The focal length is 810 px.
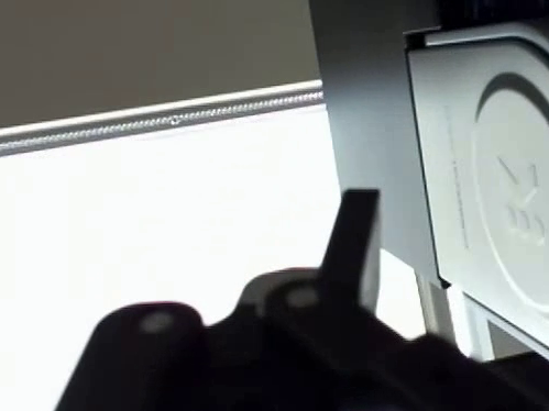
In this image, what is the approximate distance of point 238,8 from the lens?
92.8cm

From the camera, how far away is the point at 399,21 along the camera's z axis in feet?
1.169

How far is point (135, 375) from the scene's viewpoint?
10.4 centimetres

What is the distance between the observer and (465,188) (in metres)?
0.313

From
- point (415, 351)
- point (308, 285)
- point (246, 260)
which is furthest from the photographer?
point (246, 260)

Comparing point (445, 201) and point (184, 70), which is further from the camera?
point (184, 70)

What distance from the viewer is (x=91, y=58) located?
914 millimetres

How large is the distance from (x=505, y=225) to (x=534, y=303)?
0.029m

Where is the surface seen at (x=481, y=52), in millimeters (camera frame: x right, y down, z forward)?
(72, -54, 275)

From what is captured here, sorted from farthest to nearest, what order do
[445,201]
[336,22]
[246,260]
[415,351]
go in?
[246,260]
[336,22]
[445,201]
[415,351]

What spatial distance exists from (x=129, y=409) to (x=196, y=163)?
34.81 inches

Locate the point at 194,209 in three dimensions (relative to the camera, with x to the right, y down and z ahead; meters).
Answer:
(-0.089, 0.003, 0.983)

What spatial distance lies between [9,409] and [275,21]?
0.515 metres

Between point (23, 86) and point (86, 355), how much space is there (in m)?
0.844

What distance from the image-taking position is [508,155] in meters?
0.268

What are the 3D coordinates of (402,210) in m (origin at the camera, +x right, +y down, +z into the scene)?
(0.064, 0.003, 0.405)

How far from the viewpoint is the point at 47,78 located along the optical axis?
91.0cm

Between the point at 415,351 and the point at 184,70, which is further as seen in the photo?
the point at 184,70

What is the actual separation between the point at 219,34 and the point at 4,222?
1.003ft

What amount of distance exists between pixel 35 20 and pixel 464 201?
698mm

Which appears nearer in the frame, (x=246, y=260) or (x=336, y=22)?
(x=336, y=22)

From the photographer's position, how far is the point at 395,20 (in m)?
0.363

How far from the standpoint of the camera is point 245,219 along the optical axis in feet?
3.254
